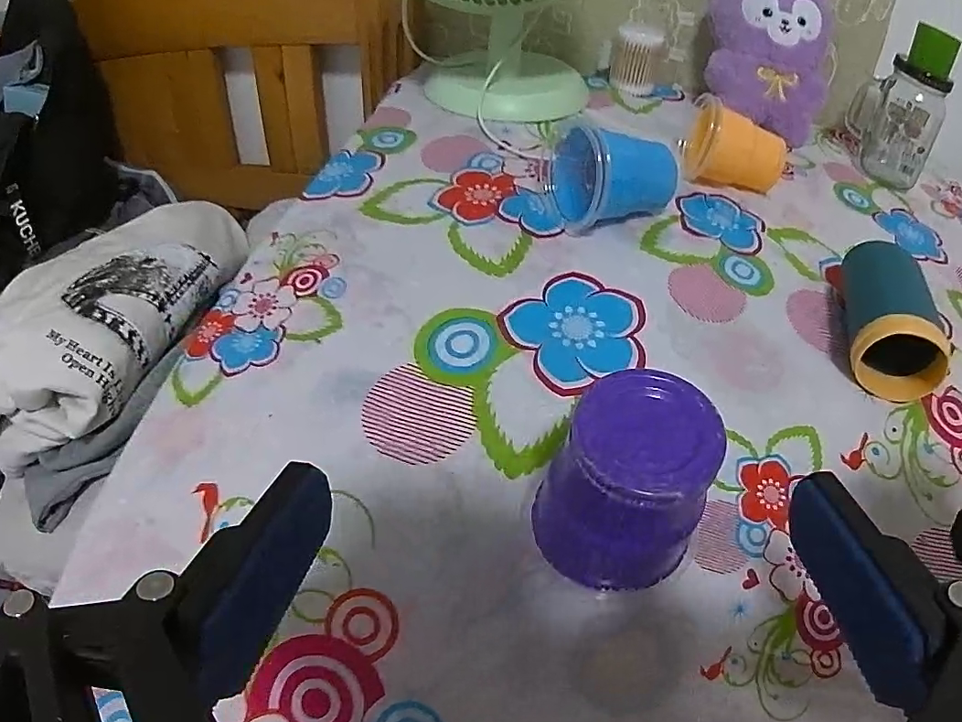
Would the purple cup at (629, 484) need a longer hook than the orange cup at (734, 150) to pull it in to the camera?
no
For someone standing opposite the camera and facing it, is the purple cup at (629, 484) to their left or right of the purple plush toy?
right
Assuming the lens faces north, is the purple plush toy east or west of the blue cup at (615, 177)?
east
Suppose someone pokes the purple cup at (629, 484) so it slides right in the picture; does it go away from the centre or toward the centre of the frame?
away from the centre
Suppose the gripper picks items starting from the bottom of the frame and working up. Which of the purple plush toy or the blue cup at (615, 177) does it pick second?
the purple plush toy
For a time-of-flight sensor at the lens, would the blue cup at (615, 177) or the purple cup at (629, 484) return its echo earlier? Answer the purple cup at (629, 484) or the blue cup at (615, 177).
the purple cup
